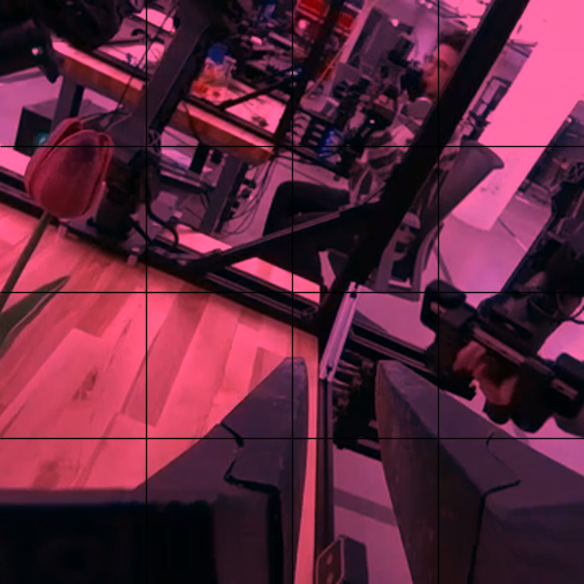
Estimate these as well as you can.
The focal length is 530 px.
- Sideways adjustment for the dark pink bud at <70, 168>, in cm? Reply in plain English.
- Approximately 12.4 cm to the left.
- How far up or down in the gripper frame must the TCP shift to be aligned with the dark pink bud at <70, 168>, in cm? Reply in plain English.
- Go 2.7 cm up.
